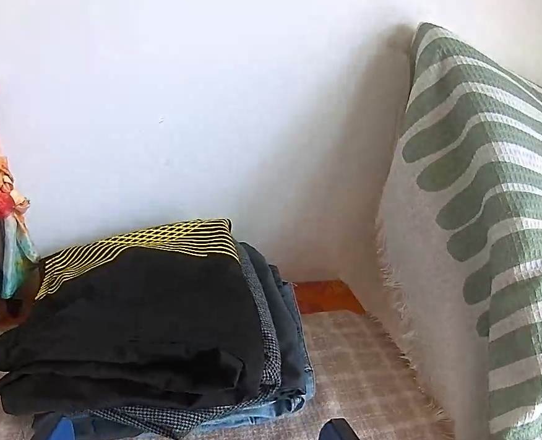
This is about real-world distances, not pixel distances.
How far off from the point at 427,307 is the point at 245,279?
0.751 feet

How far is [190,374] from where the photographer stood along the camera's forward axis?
262mm

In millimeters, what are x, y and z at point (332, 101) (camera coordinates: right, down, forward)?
(88, -164, 506)

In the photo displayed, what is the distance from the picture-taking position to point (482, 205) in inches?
15.44

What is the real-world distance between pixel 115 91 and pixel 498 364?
0.528m

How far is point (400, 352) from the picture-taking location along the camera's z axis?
45.7 cm

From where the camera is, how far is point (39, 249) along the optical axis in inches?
18.37

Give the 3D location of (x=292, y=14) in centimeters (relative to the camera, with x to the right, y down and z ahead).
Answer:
(4.1, -26.7, 44.7)

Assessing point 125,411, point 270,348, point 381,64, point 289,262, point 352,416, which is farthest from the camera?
point 289,262

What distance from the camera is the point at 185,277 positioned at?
34.9 cm

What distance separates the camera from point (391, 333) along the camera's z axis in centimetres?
48.6

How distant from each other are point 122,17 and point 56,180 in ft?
0.747

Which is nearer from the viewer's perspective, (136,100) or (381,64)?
(136,100)

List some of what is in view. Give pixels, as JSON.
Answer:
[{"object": "green-striped cushion", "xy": [529, 270]}]

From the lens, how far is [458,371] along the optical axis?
0.380 m

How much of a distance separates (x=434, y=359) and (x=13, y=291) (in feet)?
1.741

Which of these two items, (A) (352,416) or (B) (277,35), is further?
(B) (277,35)

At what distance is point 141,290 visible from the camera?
334 millimetres
